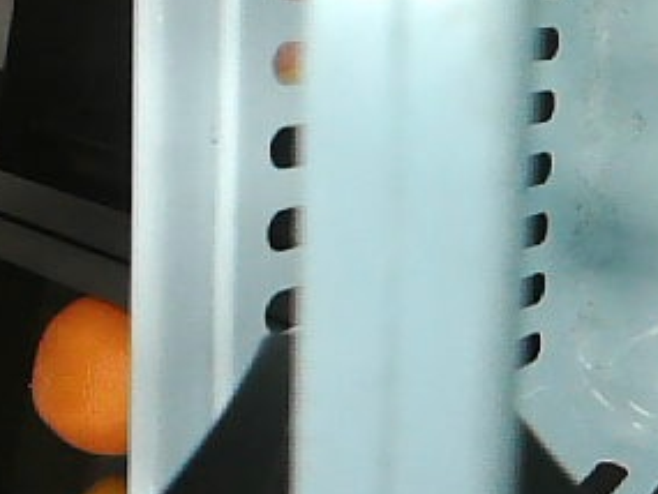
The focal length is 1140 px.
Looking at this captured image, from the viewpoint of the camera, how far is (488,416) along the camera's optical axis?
7.0 cm

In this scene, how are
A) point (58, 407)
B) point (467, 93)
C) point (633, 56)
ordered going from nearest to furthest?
point (467, 93)
point (633, 56)
point (58, 407)

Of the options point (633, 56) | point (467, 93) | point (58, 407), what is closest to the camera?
point (467, 93)

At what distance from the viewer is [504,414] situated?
0.232 ft

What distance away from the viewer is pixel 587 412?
31.3cm

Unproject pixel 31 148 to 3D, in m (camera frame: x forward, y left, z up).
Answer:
(0.743, 0.192, 0.064)

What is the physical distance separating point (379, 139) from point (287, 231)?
0.159 metres

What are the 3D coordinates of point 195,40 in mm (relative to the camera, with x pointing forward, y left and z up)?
(208, 25, 38)

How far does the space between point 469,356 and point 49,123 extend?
70.5 cm

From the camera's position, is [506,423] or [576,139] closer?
[506,423]

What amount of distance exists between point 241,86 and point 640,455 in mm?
164

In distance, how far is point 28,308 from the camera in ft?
2.592

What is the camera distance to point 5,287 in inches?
30.48

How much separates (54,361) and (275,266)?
1.571 ft

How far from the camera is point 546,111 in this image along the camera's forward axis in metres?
0.298

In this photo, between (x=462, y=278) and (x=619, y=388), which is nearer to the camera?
(x=462, y=278)

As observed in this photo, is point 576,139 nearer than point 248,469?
No

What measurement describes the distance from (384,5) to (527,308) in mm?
248

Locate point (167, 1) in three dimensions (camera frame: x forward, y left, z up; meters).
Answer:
(0.204, 0.029, 0.044)

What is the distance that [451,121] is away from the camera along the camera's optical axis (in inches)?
2.69

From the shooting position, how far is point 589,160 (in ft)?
1.004

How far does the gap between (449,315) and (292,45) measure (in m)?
0.151

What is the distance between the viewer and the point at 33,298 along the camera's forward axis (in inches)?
31.05
